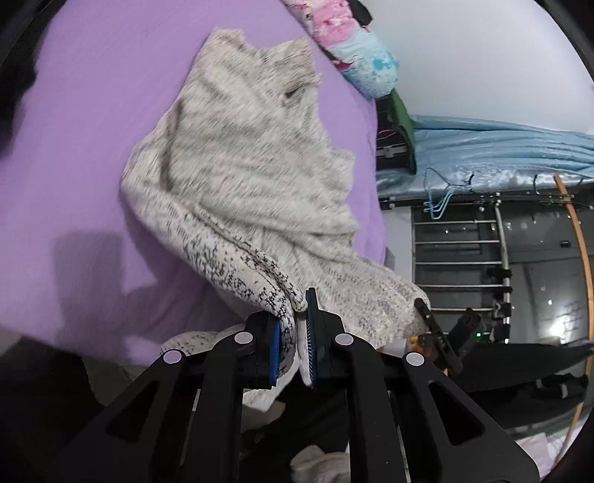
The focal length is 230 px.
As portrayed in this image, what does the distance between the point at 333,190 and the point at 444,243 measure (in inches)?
41.14

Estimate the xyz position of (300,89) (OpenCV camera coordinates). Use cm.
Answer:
(1.6, -31.8, 40.0)

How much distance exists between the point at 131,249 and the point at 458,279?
138.0 centimetres

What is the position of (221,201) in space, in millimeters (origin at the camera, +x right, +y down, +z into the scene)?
(-84, -49, 260)

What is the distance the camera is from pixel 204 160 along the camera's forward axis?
242mm

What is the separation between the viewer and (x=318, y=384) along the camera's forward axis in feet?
0.21

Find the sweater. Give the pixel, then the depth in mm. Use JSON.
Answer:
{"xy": [237, 178], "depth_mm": 279}

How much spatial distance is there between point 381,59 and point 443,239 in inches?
40.36

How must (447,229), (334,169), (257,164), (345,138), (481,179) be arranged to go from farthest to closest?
(447,229) > (481,179) > (345,138) > (334,169) > (257,164)

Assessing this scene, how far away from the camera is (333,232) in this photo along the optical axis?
45.8 cm

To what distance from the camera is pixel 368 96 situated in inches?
34.60

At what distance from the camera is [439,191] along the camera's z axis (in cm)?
101.1

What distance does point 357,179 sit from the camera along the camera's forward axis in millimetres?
711

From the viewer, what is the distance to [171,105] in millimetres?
222

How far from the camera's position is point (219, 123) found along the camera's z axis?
0.24m

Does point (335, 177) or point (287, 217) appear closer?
point (287, 217)

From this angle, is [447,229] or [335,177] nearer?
[335,177]

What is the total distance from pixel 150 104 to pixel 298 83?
308 mm
